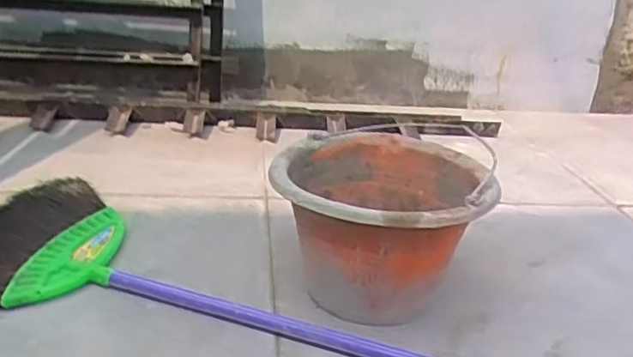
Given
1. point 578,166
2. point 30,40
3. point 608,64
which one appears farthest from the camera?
point 608,64

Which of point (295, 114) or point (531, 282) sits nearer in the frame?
point (531, 282)

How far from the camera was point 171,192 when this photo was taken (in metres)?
1.01

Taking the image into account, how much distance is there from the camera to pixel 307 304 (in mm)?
748

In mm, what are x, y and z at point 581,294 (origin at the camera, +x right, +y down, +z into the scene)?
(347, 152, 840)

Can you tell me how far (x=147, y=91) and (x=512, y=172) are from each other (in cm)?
82.7

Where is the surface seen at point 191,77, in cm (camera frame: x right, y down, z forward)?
(-26.6, -21.5, 136.8)

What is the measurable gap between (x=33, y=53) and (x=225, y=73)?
0.42m

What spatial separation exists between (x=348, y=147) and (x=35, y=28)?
89.0 cm

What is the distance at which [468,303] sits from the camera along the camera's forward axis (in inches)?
30.14

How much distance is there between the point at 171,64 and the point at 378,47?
18.47 inches

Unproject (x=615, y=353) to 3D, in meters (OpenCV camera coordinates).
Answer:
(0.331, 0.194, 0.710)

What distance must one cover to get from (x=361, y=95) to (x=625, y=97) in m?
0.75

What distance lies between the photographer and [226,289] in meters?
0.82

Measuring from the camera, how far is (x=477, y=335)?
714mm

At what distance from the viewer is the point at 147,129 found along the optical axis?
4.143 feet

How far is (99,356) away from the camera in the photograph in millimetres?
631

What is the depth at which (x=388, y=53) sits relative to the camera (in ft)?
4.87

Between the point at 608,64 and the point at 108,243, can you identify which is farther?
the point at 608,64

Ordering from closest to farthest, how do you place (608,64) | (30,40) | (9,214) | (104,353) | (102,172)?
(104,353)
(9,214)
(102,172)
(30,40)
(608,64)

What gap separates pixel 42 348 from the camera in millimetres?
639

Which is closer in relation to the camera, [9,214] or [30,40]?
[9,214]

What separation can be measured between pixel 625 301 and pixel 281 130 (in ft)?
2.32
